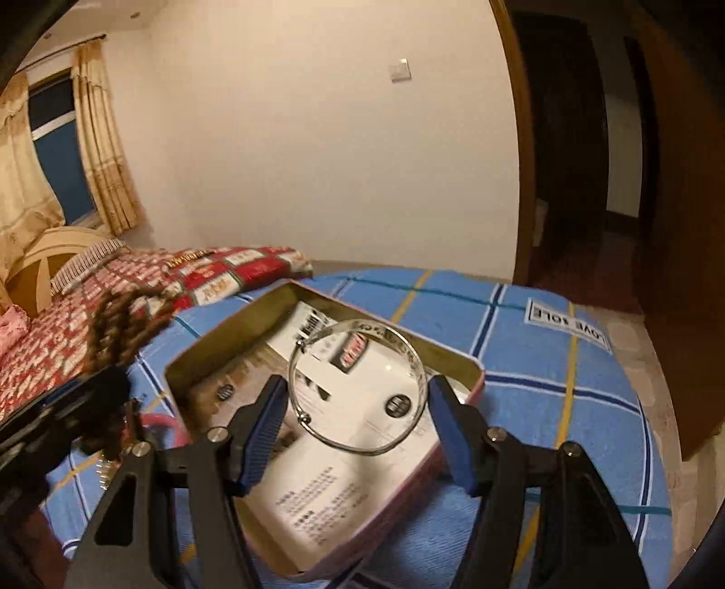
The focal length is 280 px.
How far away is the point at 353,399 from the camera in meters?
0.194

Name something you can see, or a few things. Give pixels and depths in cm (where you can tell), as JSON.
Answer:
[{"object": "pink ring", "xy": [159, 424]}, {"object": "beads", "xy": [123, 331], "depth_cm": 35.2}, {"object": "tin box", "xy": [181, 363], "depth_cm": 20.2}, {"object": "blue checked cloth", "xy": [544, 376], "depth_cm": 16.0}, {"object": "silver bangle", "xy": [358, 385]}]

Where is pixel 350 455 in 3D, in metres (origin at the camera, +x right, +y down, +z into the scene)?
(-0.002, 0.092, 0.159)

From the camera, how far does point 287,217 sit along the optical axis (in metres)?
1.532

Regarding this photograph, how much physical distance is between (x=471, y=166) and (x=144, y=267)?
1.279 metres

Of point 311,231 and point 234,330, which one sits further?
point 311,231

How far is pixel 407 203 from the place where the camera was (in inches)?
46.18

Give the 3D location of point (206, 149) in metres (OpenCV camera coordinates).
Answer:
(-0.991, -1.081, 1.451)

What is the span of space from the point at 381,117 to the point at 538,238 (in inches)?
47.36

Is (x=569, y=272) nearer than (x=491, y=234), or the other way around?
(x=491, y=234)

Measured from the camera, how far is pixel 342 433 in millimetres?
174

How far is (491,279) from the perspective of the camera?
1.196 meters

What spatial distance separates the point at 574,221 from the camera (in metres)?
1.818

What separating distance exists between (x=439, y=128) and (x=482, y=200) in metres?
0.346

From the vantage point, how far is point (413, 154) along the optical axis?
3.338 feet

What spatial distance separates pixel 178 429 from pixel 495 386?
0.254 meters

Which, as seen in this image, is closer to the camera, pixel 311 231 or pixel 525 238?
pixel 525 238

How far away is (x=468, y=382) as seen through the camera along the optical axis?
164 millimetres
